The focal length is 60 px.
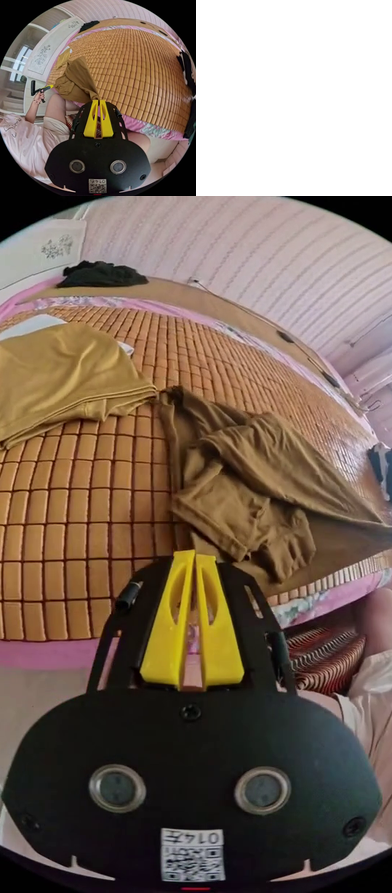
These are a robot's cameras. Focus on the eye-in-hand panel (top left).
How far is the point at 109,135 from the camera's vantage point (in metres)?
0.057

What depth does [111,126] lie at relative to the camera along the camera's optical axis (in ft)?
0.215

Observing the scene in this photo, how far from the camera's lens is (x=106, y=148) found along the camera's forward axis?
1.54 inches

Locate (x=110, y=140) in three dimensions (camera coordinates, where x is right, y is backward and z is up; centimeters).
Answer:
(1.1, -4.6, -4.0)

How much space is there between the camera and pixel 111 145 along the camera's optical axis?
42mm

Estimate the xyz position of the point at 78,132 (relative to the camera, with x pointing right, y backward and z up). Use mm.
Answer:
(-24, -58, -39)

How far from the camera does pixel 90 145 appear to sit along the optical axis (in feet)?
0.139

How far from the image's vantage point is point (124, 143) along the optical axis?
4.2 cm

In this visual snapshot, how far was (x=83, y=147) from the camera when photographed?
0.040m

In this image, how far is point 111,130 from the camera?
62 millimetres

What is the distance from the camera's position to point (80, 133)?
57mm
